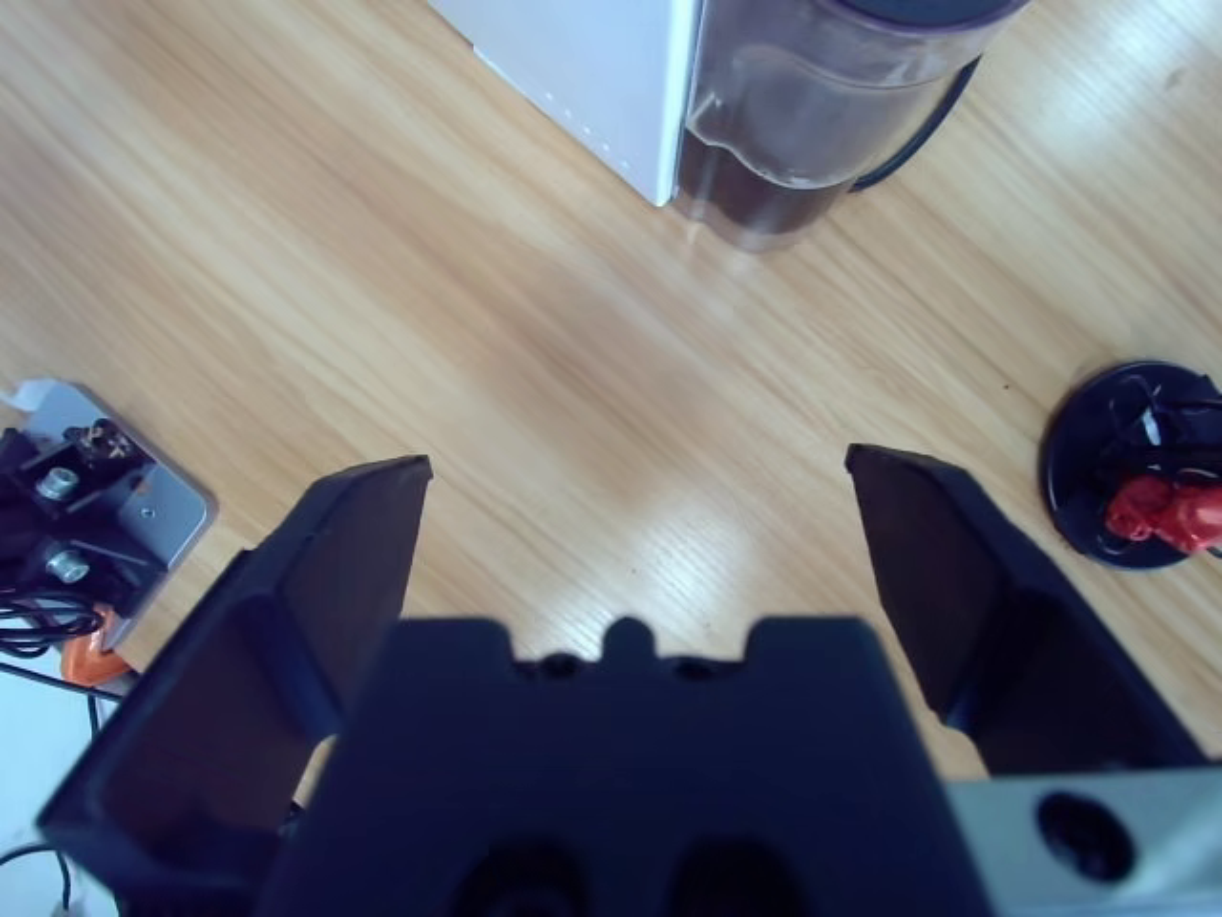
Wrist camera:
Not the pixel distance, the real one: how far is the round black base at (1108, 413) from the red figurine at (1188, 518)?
The actual distance between the round black base at (1108, 413) and the red figurine at (1188, 518) is close to 7.6 cm.
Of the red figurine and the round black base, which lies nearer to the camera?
Looking at the red figurine and the round black base, what sits nearer the lens is the red figurine.
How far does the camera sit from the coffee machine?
From the viewpoint of this photo, the coffee machine is 18.6 cm away.
